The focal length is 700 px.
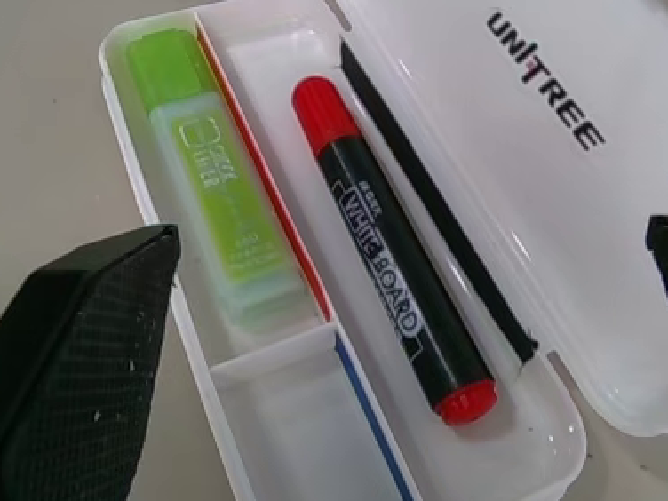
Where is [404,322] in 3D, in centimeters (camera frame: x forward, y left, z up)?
(19.6, -2.0, -2.0)

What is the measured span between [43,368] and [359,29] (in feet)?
0.674

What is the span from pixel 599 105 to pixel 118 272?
138 mm

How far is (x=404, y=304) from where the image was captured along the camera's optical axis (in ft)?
0.645

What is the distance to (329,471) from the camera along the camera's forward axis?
0.186 m

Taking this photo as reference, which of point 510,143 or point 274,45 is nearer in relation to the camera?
point 510,143

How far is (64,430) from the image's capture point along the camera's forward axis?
0.068m

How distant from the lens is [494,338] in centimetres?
19.8

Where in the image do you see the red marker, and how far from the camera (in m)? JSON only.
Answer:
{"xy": [389, 247], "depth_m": 0.203}

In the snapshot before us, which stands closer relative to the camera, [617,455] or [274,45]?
[617,455]

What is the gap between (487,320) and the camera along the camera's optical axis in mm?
201

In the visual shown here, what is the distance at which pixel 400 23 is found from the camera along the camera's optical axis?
0.235 meters

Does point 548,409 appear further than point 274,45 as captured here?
No

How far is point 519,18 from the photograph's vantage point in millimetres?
195

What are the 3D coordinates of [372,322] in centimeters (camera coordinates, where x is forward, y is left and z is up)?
(20.8, -1.1, -2.1)

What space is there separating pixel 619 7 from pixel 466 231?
0.076 meters

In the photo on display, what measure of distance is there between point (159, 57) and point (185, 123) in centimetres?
3.0

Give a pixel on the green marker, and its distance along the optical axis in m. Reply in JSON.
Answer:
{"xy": [214, 176], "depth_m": 0.216}

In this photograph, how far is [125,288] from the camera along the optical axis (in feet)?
0.275
